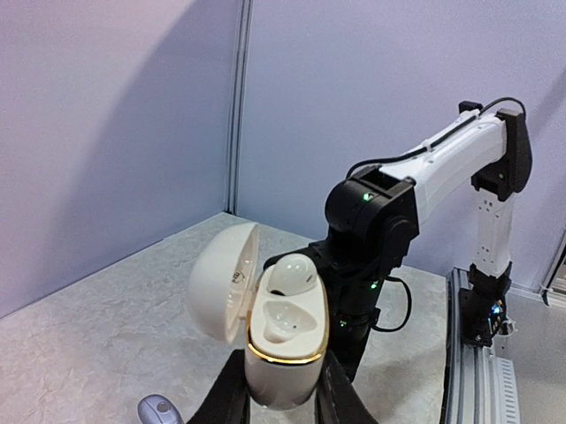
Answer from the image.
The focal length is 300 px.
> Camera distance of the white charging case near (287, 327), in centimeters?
7.1 centimeters
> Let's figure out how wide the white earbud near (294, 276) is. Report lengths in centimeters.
1.3 centimeters
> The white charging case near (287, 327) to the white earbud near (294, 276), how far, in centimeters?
1.4 centimeters
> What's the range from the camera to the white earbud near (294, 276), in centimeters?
7.9 centimeters
